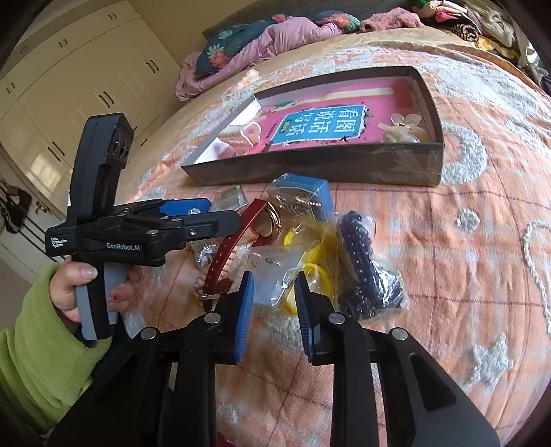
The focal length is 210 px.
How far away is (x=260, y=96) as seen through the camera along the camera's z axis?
1.188 feet

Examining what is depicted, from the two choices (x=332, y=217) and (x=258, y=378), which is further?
(x=332, y=217)

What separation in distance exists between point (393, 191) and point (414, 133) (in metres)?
0.052

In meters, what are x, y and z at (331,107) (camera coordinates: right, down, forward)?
(0.083, -0.171, 0.262)

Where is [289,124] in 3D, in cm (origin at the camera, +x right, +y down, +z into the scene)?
(2.1, -14.2, 27.3)

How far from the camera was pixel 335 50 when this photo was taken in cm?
58.0

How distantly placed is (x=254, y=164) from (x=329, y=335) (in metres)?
0.171

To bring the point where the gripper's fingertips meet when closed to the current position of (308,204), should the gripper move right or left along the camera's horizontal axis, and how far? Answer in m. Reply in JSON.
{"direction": "right", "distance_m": 0.023}

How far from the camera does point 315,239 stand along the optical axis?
0.153m

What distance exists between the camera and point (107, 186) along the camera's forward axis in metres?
0.122

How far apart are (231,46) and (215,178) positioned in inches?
56.85

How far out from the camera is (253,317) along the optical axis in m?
0.143

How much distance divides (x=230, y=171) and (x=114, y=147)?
0.129 meters

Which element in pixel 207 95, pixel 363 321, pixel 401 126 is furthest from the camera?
pixel 207 95

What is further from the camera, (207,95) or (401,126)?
(207,95)

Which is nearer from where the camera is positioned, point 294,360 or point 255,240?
point 294,360

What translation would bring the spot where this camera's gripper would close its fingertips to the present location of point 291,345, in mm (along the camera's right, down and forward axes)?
(10, 40, -10)

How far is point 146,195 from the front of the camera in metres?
0.400

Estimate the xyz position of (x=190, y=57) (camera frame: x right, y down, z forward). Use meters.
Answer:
(-0.706, -1.431, 1.264)

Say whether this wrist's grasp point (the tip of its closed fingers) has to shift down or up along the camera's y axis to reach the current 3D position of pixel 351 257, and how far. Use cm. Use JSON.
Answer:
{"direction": "up", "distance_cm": 1.9}

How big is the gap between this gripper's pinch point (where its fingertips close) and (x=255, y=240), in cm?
6.3

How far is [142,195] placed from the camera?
1.423ft

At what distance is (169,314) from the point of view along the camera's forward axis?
18.1 cm

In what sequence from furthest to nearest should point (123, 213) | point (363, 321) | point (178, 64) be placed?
point (178, 64), point (123, 213), point (363, 321)

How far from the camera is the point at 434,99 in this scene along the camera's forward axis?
181mm

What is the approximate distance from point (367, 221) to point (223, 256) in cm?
10.4

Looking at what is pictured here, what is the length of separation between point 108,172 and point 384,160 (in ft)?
0.670
